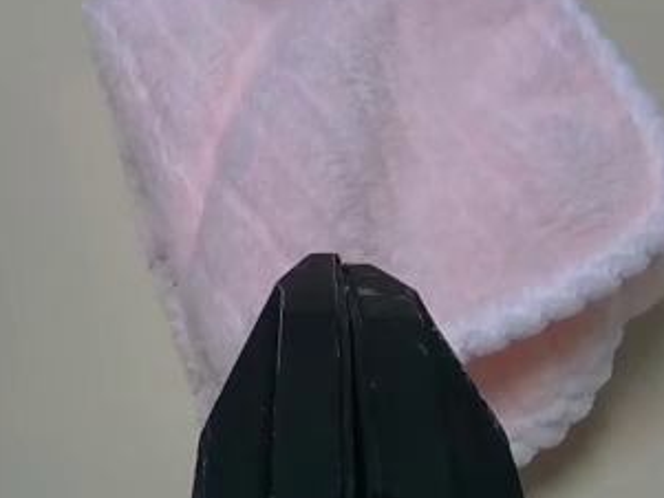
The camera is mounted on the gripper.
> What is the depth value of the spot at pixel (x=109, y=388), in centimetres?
Looks like 19.8 centimetres.
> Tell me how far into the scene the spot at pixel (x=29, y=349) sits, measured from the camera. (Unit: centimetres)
Around 20.1 centimetres.
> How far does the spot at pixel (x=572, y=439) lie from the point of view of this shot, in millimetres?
Roughly 209 millimetres from the viewpoint.
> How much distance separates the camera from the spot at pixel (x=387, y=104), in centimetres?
It's 22.4 centimetres away.
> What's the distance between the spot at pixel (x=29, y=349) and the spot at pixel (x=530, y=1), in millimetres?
164 millimetres or so.
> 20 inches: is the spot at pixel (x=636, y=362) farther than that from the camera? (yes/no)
No.
